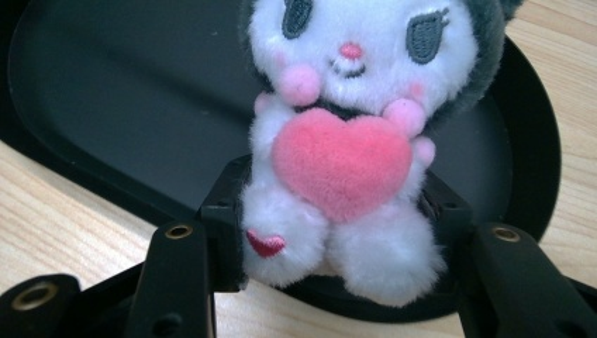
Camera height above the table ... 16 centimetres
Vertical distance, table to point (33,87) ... 0 centimetres
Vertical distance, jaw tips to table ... 5 centimetres
